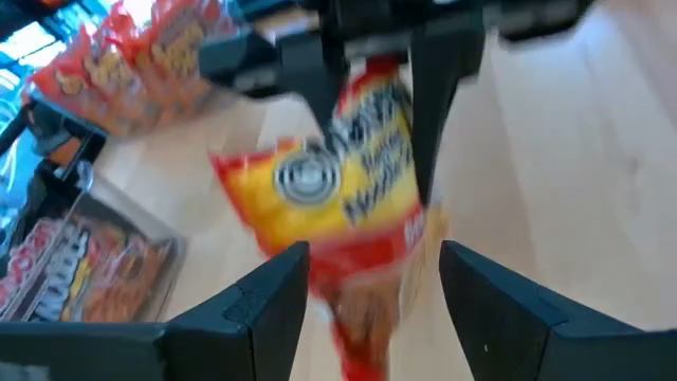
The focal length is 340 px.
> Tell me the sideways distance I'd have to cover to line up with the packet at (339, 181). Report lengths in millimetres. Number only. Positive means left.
11
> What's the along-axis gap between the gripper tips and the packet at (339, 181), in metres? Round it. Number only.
0.02
